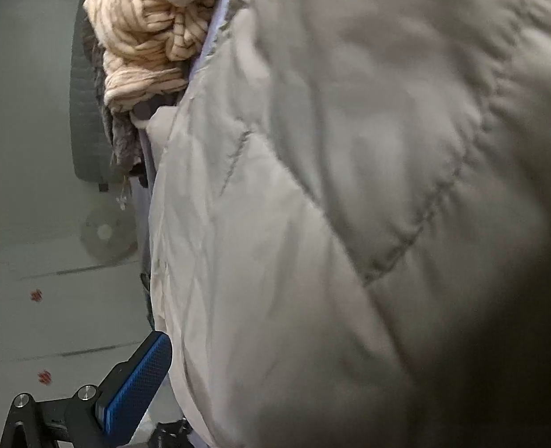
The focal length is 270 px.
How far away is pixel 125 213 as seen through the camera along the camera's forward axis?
1917 mm

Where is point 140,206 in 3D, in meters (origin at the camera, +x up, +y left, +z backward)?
(0.088, 0.584, -1.088)

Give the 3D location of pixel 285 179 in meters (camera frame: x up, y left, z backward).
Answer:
(0.010, -0.002, -0.059)

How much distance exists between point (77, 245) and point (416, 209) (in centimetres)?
234.5

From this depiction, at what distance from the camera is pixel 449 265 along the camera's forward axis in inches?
1.23

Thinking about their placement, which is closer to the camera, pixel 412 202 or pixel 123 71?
pixel 412 202

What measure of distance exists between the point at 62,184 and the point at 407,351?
218.5 cm

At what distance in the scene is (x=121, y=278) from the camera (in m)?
1.931

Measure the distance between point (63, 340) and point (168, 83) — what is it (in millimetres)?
1946

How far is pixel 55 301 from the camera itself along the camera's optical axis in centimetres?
151.8

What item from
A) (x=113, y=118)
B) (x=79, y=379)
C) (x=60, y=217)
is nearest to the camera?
(x=113, y=118)

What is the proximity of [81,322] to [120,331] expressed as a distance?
32.9 cm

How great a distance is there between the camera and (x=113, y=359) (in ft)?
4.901

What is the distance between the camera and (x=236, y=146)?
0.250ft

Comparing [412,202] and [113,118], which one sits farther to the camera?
[113,118]

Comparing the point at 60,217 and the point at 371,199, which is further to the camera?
the point at 60,217

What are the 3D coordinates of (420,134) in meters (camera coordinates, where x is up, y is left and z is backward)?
(0.013, -0.021, -0.034)

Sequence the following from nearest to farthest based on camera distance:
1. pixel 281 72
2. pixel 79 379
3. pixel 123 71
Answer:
pixel 281 72 → pixel 123 71 → pixel 79 379

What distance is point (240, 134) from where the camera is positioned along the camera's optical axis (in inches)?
2.94

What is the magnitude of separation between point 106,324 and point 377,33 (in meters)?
2.177

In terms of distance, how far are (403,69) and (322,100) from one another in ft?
0.061

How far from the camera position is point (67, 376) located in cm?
122.8

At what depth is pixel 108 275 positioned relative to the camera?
1882 millimetres
